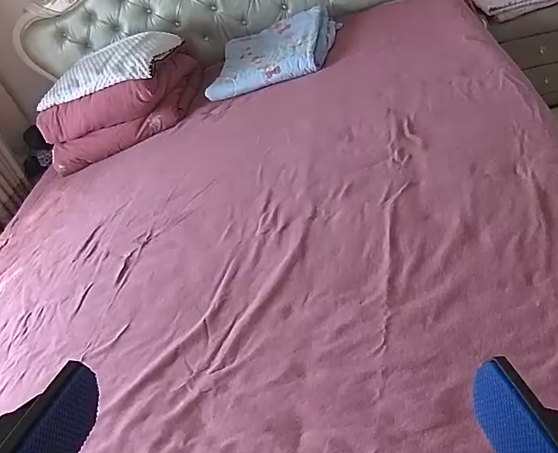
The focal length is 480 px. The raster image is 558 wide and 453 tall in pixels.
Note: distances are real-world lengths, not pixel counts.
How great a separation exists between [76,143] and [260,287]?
4.437 feet

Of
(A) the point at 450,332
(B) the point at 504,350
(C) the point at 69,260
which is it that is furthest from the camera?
(C) the point at 69,260

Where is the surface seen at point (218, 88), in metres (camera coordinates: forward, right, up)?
(1.685, -0.223, 0.506)

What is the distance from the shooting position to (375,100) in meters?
1.195

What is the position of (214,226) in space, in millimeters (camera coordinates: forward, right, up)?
(1053, -144, -1)

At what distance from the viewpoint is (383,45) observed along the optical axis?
1476 millimetres

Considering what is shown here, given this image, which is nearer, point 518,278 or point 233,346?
point 518,278

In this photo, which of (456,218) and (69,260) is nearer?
(456,218)

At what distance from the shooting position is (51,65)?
7.074ft

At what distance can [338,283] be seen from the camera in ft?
2.468

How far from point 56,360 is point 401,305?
73.2 centimetres

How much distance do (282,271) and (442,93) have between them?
60.9 cm

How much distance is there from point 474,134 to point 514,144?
3.88 inches

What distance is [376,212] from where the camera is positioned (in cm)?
84.6

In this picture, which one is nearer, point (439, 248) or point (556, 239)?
point (556, 239)

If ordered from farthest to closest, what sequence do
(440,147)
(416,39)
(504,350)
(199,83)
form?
(199,83) → (416,39) → (440,147) → (504,350)

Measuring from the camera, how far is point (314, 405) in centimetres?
60.0

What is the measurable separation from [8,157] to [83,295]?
1664 mm

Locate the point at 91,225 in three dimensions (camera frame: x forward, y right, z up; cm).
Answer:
(139.3, -58.0, 0.4)

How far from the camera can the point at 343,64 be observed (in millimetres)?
1489

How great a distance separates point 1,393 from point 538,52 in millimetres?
2049

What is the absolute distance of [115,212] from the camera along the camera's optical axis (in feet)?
4.524

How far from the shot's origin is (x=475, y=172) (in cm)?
80.9
